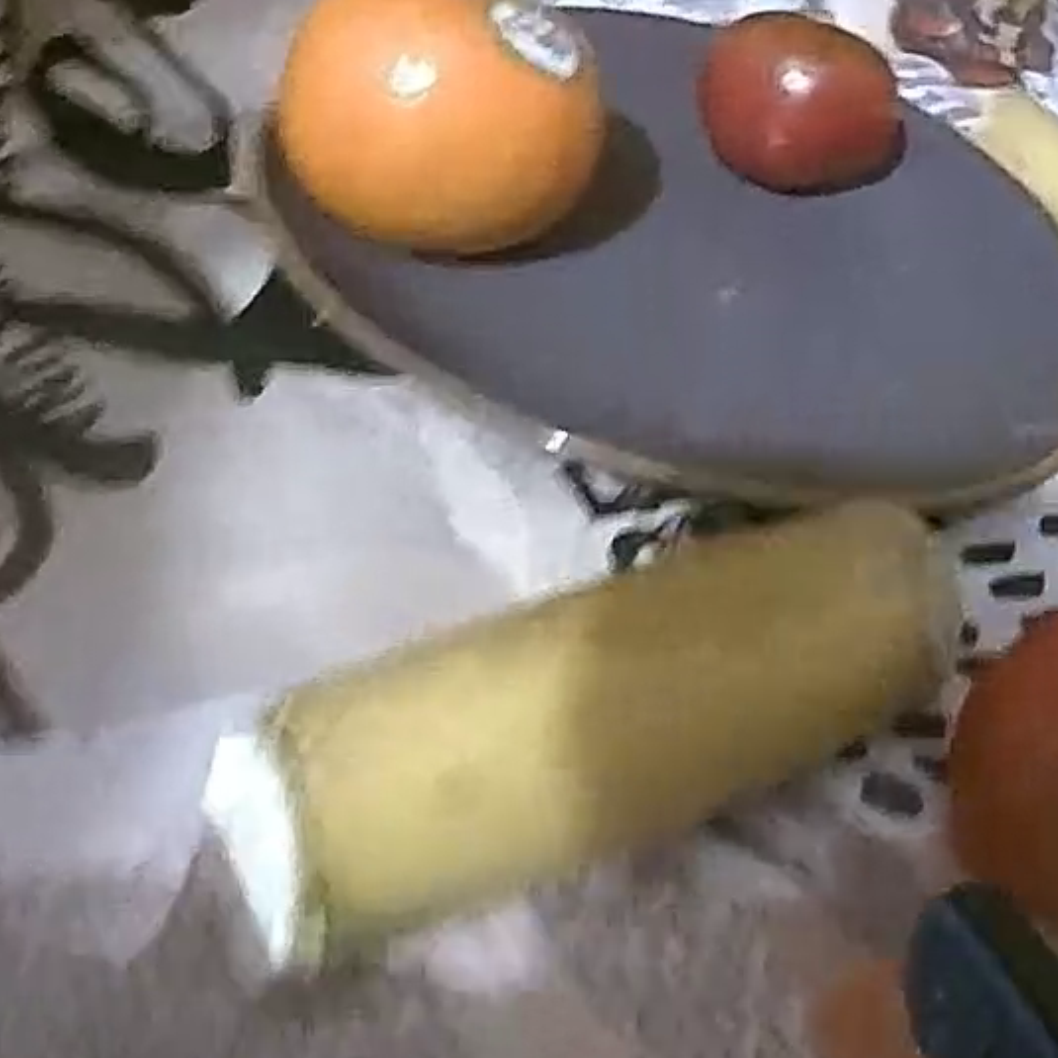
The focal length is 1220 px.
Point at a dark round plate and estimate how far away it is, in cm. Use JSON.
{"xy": [910, 339], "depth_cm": 25.7}
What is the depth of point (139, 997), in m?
0.14
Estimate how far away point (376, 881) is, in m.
0.14
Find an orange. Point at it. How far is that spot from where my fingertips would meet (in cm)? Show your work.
Where the fingertips would meet: pixel (441, 874), depth: about 13.1 cm
Orange: pixel (438, 107), depth: about 21.3 cm
Forward = object depth - fingertip depth = 21.3 - 13.1 = 8.2 cm
Right of the fingertips: about -0.1 cm
Down from the fingertips: about -11.8 cm
Total distance = sqrt(forward^2 + right^2 + down^2) = sqrt(8.2^2 + (-0.1)^2 + (-11.8)^2) = 14.4 cm
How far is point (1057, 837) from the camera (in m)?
0.15
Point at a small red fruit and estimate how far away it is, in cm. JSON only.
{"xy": [799, 107], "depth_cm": 26.7}
